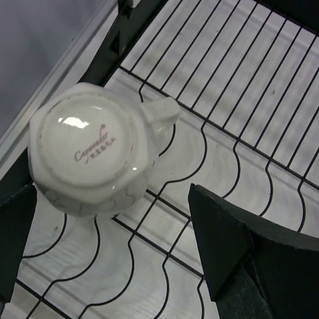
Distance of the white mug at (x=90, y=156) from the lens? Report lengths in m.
~0.124 metres
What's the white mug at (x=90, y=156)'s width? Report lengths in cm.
~6.4 centimetres
